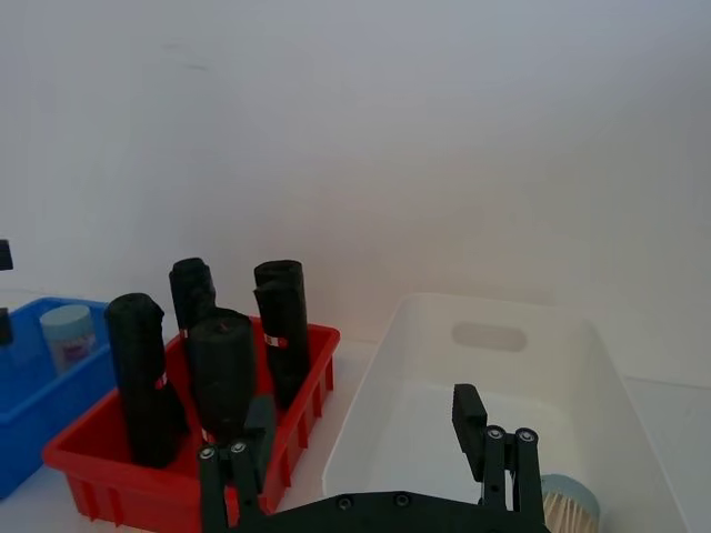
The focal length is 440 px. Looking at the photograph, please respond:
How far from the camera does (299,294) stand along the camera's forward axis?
1.393 ft

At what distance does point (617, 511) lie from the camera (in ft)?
1.00

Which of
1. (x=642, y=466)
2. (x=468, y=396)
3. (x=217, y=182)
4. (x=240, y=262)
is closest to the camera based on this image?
(x=468, y=396)

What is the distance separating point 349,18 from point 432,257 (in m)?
0.28

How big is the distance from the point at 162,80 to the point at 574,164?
1.635 ft

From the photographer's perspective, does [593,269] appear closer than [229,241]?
Yes

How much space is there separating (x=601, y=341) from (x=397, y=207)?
0.26 meters

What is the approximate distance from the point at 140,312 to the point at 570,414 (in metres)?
0.41

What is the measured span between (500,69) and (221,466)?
452mm

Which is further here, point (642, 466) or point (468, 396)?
point (642, 466)

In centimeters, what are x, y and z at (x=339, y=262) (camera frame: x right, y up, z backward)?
(-1.9, 0.6, -57.7)

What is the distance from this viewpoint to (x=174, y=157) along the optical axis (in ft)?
1.91

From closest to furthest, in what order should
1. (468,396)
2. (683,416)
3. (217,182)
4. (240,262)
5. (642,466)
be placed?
(468,396) < (642,466) < (683,416) < (217,182) < (240,262)

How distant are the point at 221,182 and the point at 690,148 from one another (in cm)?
52.9

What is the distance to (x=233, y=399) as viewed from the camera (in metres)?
0.32

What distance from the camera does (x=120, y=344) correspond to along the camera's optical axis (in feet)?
1.13

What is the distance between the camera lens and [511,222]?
501mm

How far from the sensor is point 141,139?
583 mm

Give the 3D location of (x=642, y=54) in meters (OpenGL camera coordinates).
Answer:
(0.274, 0.202, -0.412)

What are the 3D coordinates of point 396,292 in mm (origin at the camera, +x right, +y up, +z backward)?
(55, -33, -573)

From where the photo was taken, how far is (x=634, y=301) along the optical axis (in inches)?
19.59

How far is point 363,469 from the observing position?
354 mm

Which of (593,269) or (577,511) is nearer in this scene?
(577,511)
